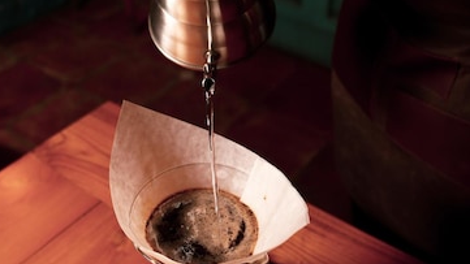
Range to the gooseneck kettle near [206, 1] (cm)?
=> Approximately 66.5cm.
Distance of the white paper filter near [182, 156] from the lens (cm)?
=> I'd estimate 74.6cm.
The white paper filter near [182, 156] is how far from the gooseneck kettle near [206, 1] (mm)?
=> I get 160mm.
